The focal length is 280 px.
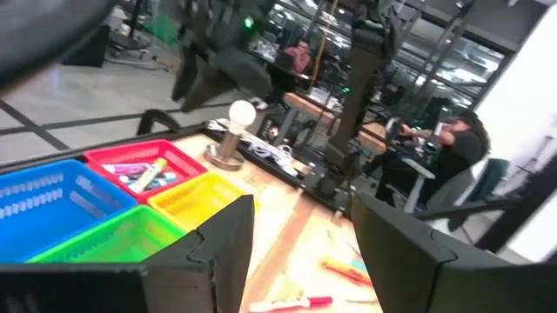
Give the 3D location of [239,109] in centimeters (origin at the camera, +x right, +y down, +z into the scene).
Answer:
(-9.0, -11.1, 62.8)

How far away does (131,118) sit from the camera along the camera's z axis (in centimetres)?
253.0

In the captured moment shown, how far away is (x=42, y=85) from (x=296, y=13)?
346.1cm

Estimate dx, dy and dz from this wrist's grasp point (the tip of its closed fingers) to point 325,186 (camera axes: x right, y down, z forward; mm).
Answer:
(101, 49, 591)

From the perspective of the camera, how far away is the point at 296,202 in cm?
65.8

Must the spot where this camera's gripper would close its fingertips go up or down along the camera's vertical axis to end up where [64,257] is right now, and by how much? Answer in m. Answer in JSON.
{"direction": "down", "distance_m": 0.075}

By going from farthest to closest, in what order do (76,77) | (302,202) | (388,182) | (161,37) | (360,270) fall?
(161,37) > (76,77) > (388,182) > (302,202) > (360,270)

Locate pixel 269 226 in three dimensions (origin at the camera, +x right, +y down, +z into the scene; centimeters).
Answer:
(-2.1, 12.7, 53.0)

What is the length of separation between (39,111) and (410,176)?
278.0 cm

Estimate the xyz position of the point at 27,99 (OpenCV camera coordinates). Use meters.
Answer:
(-1.875, -0.442, 2.066)

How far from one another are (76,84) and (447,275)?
129.73 inches

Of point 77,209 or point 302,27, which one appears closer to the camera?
point 77,209

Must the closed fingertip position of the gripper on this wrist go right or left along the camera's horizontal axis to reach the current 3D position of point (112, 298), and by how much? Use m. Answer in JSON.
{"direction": "left", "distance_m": 0.032}

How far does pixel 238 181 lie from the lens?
632 millimetres

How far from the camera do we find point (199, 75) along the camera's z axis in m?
0.338

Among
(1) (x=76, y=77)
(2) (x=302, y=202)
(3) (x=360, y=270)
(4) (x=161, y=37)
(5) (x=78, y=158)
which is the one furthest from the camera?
(4) (x=161, y=37)

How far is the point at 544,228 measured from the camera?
270.1 centimetres

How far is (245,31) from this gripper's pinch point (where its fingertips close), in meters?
0.285

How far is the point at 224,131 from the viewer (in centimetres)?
77.2

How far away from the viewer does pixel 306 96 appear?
2.139 metres

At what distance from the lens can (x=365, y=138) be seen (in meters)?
1.928

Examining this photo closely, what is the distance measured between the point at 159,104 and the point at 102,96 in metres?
0.561

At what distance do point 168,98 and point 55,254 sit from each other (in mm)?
3368

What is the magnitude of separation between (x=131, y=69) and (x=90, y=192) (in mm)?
3926

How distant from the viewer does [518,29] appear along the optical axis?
3.709 meters

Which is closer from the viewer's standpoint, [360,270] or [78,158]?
[78,158]
